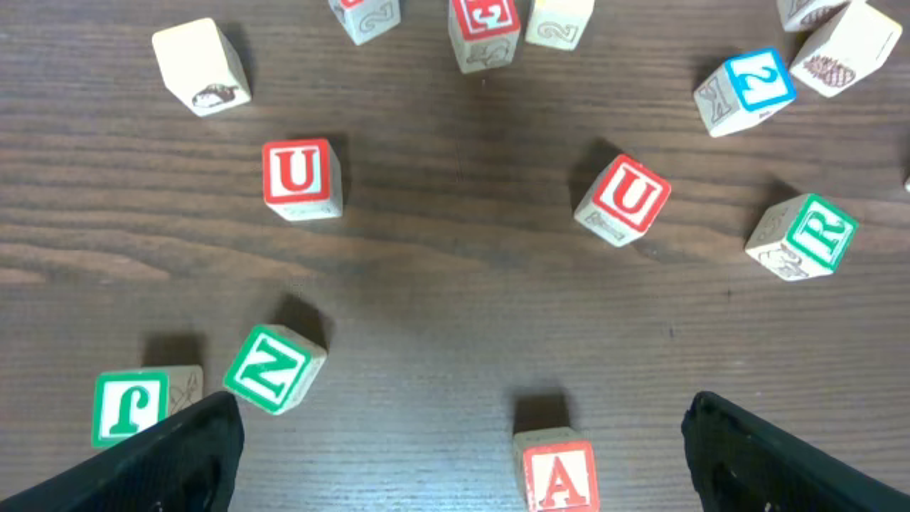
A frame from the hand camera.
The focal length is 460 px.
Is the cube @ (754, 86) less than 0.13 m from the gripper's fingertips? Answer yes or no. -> No.
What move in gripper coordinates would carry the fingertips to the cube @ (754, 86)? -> Right by 0.148 m, up by 0.048 m and forward by 0.172 m.
